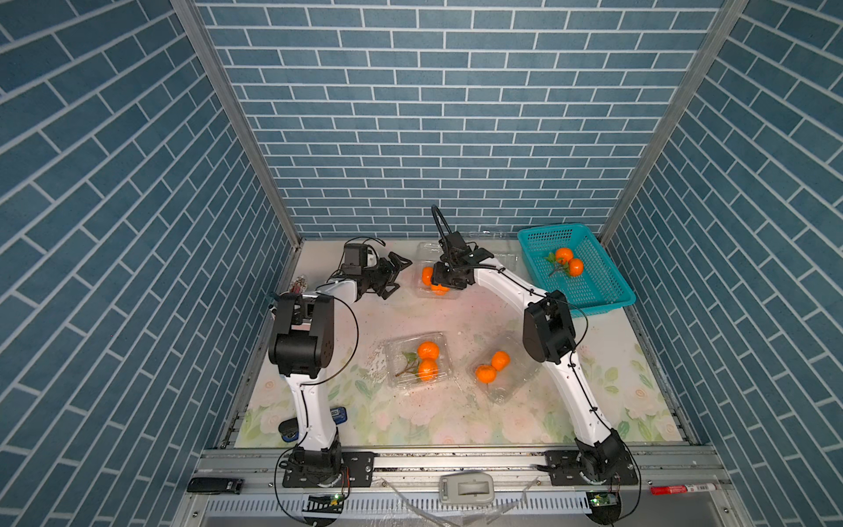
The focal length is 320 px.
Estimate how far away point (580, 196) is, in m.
1.127
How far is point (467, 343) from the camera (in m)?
0.967
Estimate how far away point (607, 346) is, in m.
0.972
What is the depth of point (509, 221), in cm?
120.7
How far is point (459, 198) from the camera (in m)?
1.127
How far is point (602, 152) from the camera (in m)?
0.998
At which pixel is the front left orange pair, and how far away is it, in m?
(423, 363), 0.866 m
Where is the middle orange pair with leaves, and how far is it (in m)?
(563, 255), 1.129 m
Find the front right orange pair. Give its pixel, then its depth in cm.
(486, 373), 85.3 cm
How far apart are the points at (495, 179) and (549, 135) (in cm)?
20.6
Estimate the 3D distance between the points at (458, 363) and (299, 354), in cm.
49.6
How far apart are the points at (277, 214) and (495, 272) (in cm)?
83.5
